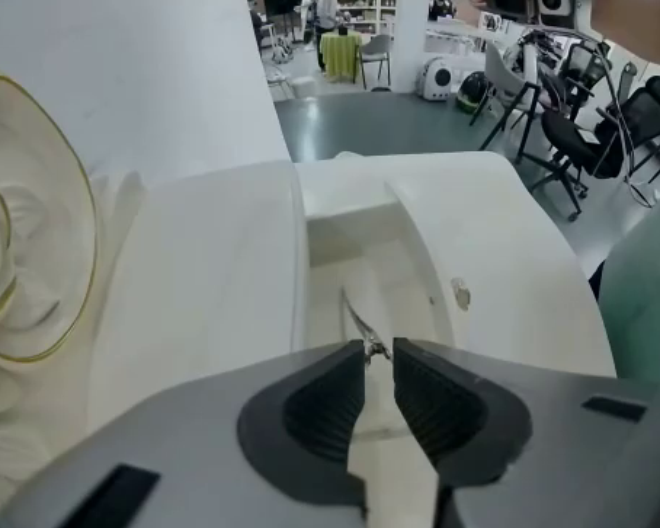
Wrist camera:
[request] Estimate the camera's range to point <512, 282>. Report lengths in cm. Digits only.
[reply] 16.4
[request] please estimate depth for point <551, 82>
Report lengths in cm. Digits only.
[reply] 79.3
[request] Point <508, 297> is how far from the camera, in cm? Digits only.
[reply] 16.0
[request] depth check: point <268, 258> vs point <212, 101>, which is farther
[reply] point <212, 101>
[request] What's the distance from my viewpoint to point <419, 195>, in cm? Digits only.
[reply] 22.6
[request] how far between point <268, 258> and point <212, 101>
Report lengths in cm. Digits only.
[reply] 30.5
